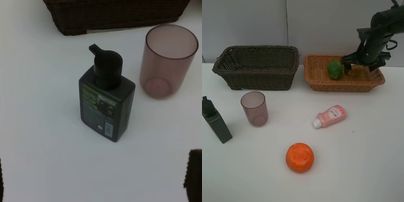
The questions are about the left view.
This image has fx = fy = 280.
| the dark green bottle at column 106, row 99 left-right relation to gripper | right |
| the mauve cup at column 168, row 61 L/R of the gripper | right |
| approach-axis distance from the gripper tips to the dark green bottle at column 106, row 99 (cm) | 20 |
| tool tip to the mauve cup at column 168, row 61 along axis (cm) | 25 |
